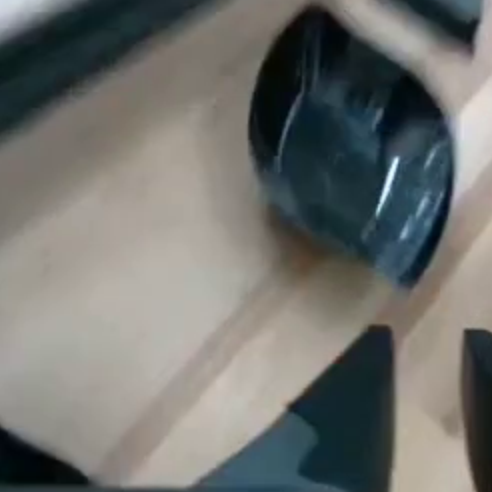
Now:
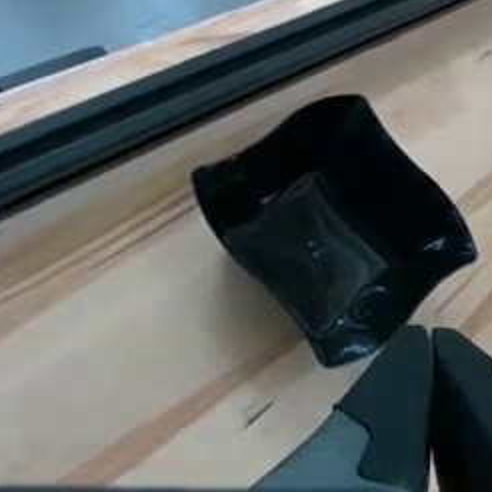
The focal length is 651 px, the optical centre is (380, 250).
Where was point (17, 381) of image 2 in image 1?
out of view
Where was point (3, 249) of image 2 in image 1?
out of view
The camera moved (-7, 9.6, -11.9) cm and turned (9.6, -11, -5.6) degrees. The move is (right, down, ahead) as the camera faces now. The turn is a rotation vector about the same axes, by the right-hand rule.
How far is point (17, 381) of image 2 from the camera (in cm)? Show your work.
Same point in image 1: out of view, so can't triangulate
Estimated depth ≈ 20.8 cm
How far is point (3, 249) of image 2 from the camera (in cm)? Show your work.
Same point in image 1: out of view, so can't triangulate
Estimated depth ≈ 22.0 cm
